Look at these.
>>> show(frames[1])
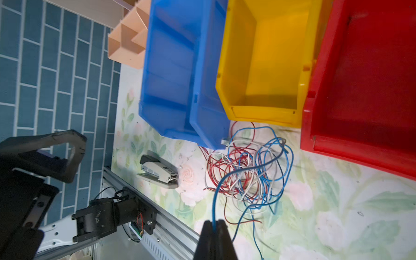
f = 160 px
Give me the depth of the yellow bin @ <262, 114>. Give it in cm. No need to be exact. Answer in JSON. {"answer_cm": 23}
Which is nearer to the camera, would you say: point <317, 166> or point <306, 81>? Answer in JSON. {"answer": "point <306, 81>"}
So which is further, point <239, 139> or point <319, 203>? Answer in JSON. {"answer": "point <239, 139>"}
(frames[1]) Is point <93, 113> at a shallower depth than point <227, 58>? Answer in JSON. {"answer": false}
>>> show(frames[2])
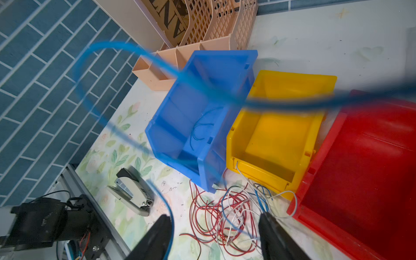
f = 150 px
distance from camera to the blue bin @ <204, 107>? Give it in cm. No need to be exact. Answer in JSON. {"answer_cm": 40}
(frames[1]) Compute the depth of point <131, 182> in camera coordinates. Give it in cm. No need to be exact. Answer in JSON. {"answer_cm": 53}
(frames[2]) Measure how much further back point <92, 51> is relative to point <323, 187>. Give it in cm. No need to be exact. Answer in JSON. {"answer_cm": 33}
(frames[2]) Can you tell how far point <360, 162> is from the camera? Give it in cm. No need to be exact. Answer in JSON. {"answer_cm": 22}
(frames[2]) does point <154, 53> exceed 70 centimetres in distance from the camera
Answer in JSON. {"answer": false}
